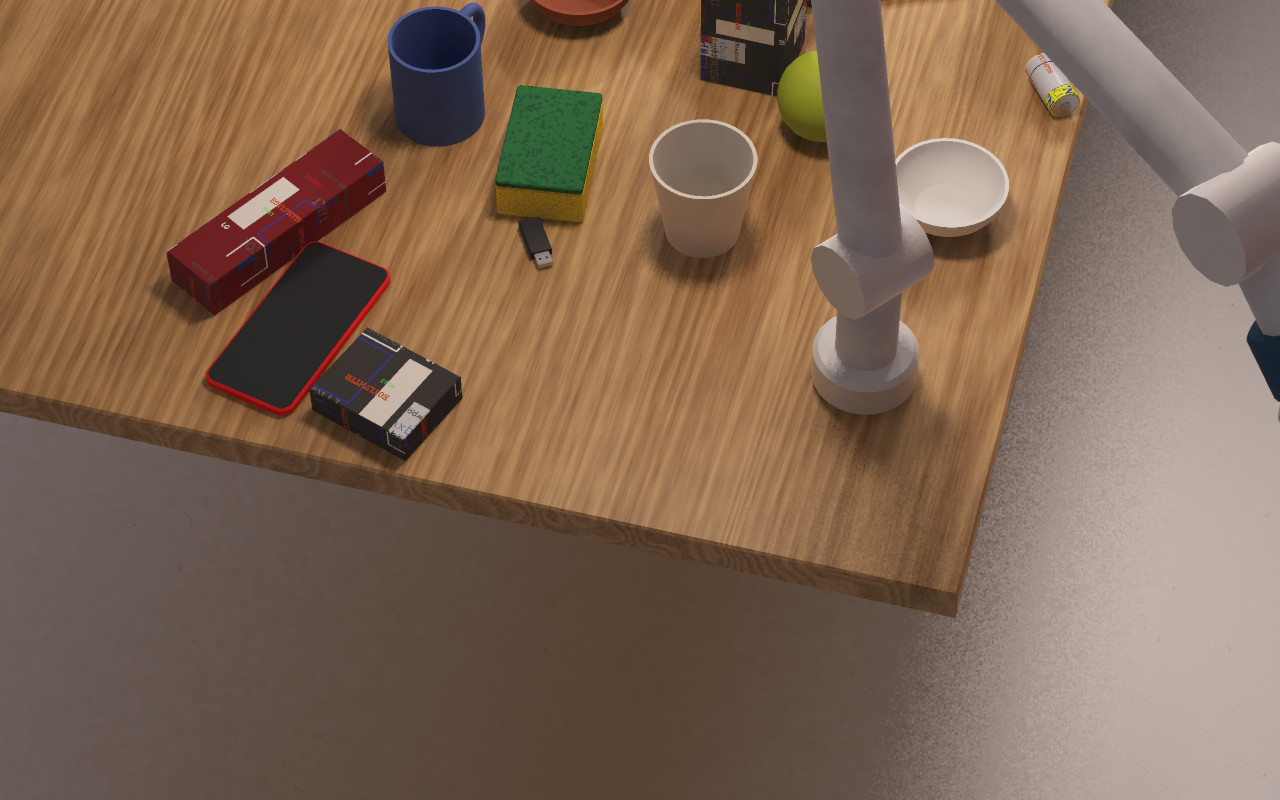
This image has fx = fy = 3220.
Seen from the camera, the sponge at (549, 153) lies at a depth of 8.3 feet.
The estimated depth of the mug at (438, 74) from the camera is 8.3 feet.
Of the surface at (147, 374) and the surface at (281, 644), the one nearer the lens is the surface at (147, 374).
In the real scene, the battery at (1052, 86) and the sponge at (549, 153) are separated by 1.4 feet, point to point.
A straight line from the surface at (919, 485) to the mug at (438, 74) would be 1.7 feet long.
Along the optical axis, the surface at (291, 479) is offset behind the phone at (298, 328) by 2.3 feet.
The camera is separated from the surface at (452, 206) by 8.4 feet.
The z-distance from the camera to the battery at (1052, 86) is 8.5 feet.
